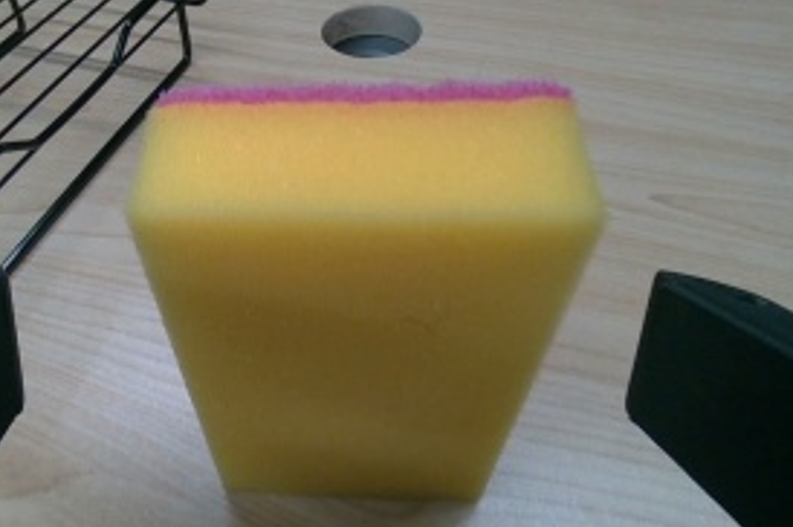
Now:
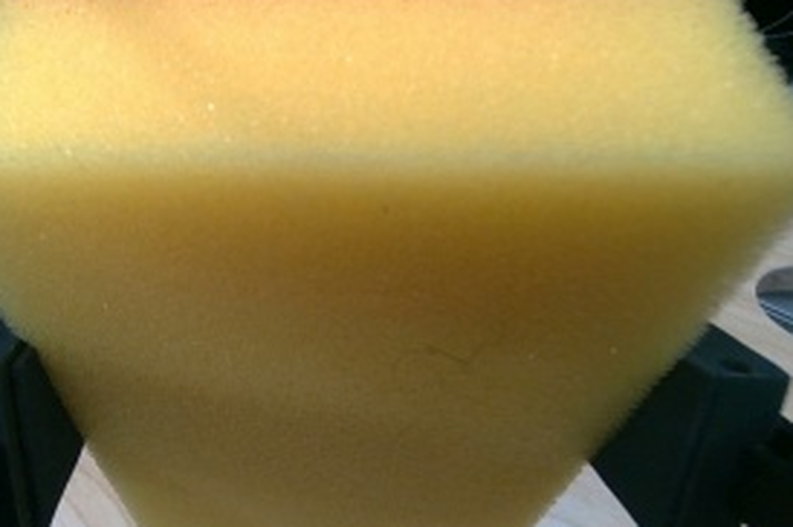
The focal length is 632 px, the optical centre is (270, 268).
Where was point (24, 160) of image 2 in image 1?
moved
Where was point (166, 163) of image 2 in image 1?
moved
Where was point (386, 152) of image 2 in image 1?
moved
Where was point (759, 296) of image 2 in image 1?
[333, 40]
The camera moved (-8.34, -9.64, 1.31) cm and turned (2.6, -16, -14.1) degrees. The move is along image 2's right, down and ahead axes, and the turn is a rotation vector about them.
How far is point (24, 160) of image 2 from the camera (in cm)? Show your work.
In image 1: it moved, so can't triangulate
Estimated depth ~ 4.2 cm
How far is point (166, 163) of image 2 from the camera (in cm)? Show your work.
In image 1: it moved, so can't triangulate
Estimated depth ~ 4.1 cm
